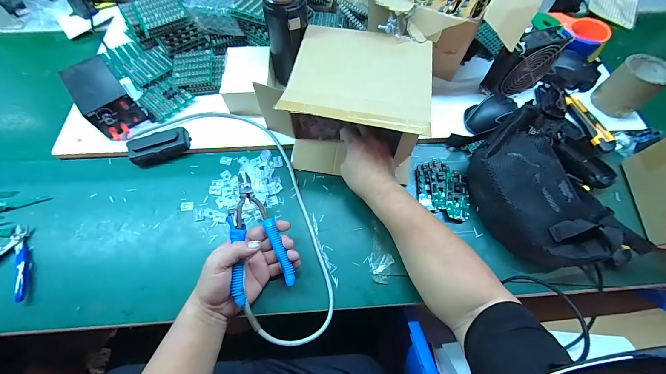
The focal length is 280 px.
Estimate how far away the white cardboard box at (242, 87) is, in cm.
57.7
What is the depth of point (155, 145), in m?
0.524
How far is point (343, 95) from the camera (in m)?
0.441
